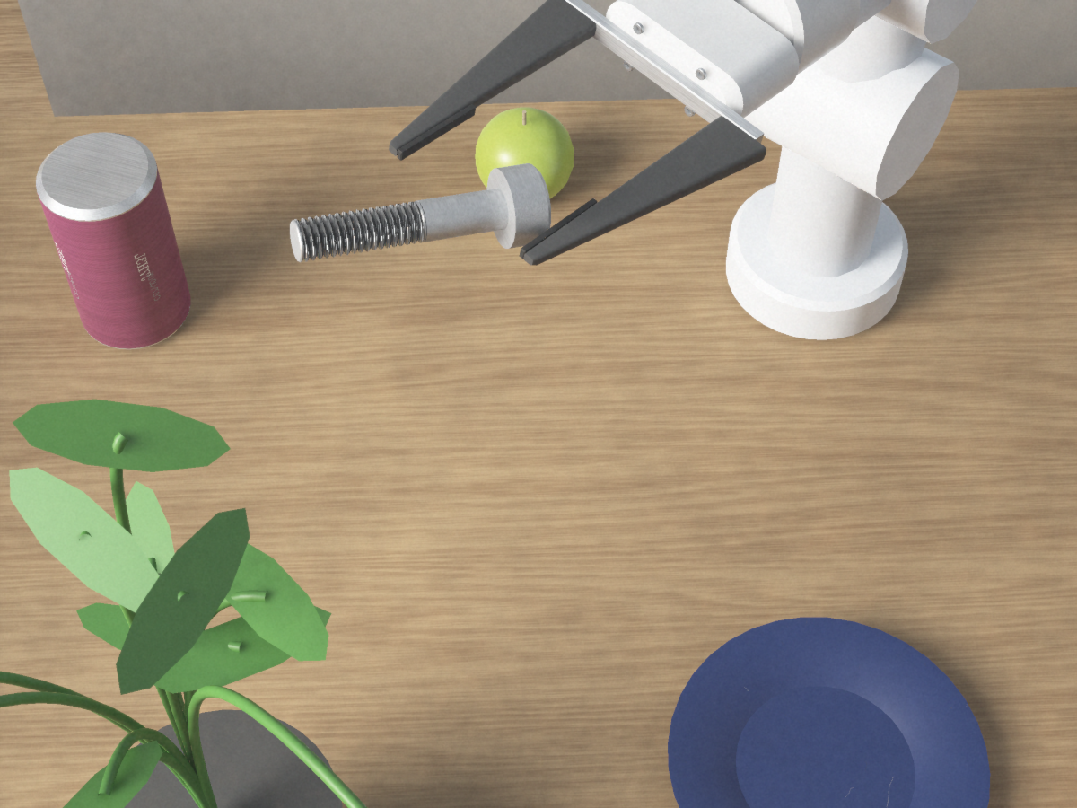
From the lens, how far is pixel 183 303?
1.023 metres

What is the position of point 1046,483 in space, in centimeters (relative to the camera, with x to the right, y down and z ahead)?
(28.6, 4.5, 96.9)

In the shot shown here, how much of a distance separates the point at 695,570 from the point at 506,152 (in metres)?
0.289

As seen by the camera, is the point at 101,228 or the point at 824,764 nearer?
the point at 824,764

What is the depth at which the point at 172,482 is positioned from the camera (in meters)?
0.969

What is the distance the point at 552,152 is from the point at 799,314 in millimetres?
182

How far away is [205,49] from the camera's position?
1.383 m

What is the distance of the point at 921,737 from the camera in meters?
0.871

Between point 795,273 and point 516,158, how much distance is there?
0.184 meters

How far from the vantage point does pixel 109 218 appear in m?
0.929

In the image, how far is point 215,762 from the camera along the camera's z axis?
2.510 ft

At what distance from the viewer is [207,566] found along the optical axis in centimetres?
51.5

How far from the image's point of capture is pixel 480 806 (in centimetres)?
85.7

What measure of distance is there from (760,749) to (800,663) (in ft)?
0.169

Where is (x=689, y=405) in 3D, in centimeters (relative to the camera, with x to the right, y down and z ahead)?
(8.8, 0.1, 100.1)

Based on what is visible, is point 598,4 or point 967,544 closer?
point 967,544

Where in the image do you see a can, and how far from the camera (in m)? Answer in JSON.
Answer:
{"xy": [115, 239], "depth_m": 0.943}

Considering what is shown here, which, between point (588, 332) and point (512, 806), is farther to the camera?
point (588, 332)
